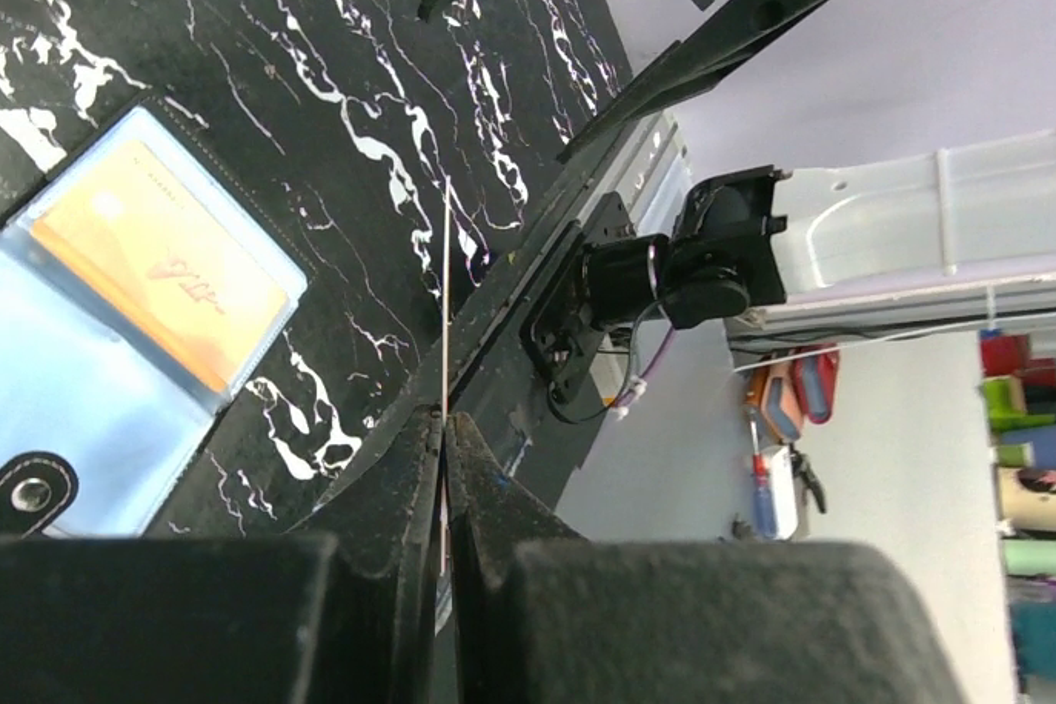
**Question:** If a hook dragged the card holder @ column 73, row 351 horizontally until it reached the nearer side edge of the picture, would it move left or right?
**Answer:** Left.

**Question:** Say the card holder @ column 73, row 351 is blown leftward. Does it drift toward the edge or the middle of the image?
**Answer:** The edge.

